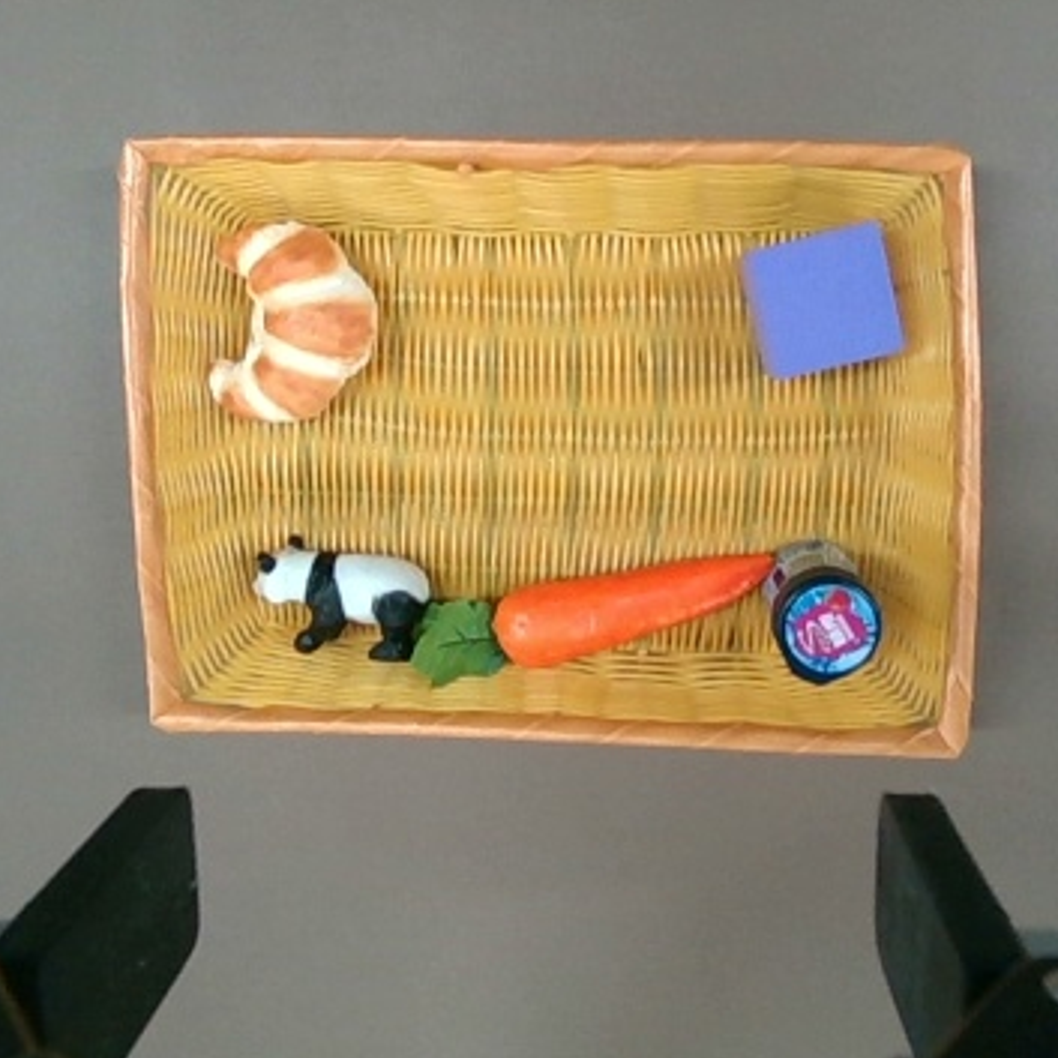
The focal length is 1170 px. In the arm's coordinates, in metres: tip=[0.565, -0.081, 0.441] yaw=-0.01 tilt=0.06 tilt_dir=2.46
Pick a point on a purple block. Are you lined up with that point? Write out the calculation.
Purple block: pixel (822, 298)
Going straight down, the gripper lands at: (632, 502)
Offset right in the picture ≈ 0.090 m
Offset up in the picture ≈ 0.100 m
Picture right, in the arm's axes = (cos(yaw), sin(yaw)) = (cos(-0.01), sin(-0.01)) = (1.000, -0.010)
Picture up, in the arm's axes = (-sin(yaw), cos(yaw)) = (0.010, 1.000)
Move = offset right × picture right + offset up × picture up = 0.090 × (1.000, -0.010) + 0.100 × (0.010, 1.000) = (0.091, 0.099) m
Target = tip + move = (0.565, -0.081) + (0.091, 0.099) = (0.656, 0.018) m
Distance to move = √(0.091² + 0.099²) = 0.134 m
Lined up (within 0.02 m)? 0.134 ≥ 0.02, so no
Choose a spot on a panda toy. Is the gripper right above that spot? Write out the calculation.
Panda toy: pixel (382, 591)
Going straight down, the gripper lands at: (632, 502)
Offset right in the picture ≈ -0.125 m
Offset up in the picture ≈ -0.040 m
Picture right, in the arm's axes = (cos(yaw), sin(yaw)) = (cos(-0.01), sin(-0.01)) = (1.000, -0.010)
Picture up, in the arm's axes = (-sin(yaw), cos(yaw)) = (0.010, 1.000)
Move = offset right × picture right + offset up × picture up = -0.125 × (1.000, -0.010) + (-0.040) × (0.010, 1.000) = (-0.125, -0.039) m
Target = tip + move = (0.565, -0.081) + (-0.125, -0.039) = (0.440, -0.120) m
Distance to move = √((-0.125)² + (-0.039)²) = 0.131 m
Lined up (within 0.02 m)? 0.131 ≥ 0.02, so no
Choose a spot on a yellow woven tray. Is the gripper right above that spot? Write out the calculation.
Yellow woven tray: pixel (561, 412)
Going straight down, the gripper lands at: (632, 502)
Offset right in the picture ≈ -0.035 m
Offset up in the picture ≈ 0.048 m
Picture right, in the arm's axes = (cos(yaw), sin(yaw)) = (cos(-0.01), sin(-0.01)) = (1.000, -0.010)
Picture up, in the arm's axes = (-sin(yaw), cos(yaw)) = (0.010, 1.000)
Move = offset right × picture right + offset up × picture up = -0.035 × (1.000, -0.010) + 0.048 × (0.010, 1.000) = (-0.035, 0.048) m
Target = tip + move = (0.565, -0.081) + (-0.035, 0.048) = (0.530, -0.033) m
Distance to move = √((-0.035)² + 0.048²) = 0.059 m
Lined up (within 0.02 m)? 0.059 ≥ 0.02, so no
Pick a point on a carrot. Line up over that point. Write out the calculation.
Carrot: pixel (549, 621)
Going straight down, the gripper lands at: (632, 502)
Offset right in the picture ≈ -0.040 m
Offset up in the picture ≈ -0.055 m
Picture right, in the arm's axes = (cos(yaw), sin(yaw)) = (cos(-0.01), sin(-0.01)) = (1.000, -0.010)
Picture up, in the arm's axes = (-sin(yaw), cos(yaw)) = (0.010, 1.000)
Move = offset right × picture right + offset up × picture up = -0.040 × (1.000, -0.010) + (-0.055) × (0.010, 1.000) = (-0.041, -0.055) m
Target = tip + move = (0.565, -0.081) + (-0.041, -0.055) = (0.524, -0.136) m
Distance to move = √((-0.041)² + (-0.055)²) = 0.069 m
Lined up already (within 0.02 m)? 0.069 ≥ 0.02, so no
